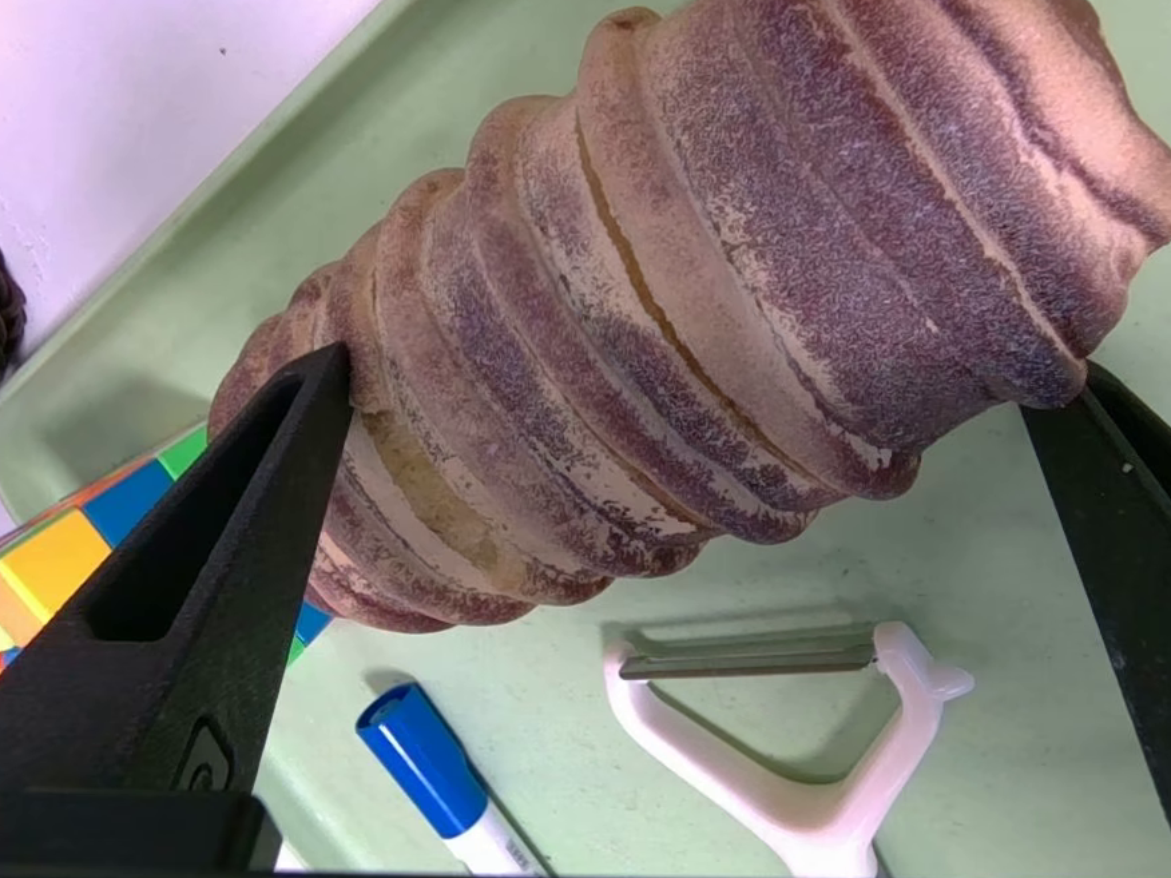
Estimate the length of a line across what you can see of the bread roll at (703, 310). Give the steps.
Physical span ≈ 5.3 cm
Edges: (573, 88), (820, 509)
Span in pixels = √((820 - 573)² + (509 - 88)²) = 488 px
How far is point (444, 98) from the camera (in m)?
0.141
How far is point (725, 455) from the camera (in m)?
0.091
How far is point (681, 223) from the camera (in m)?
0.082
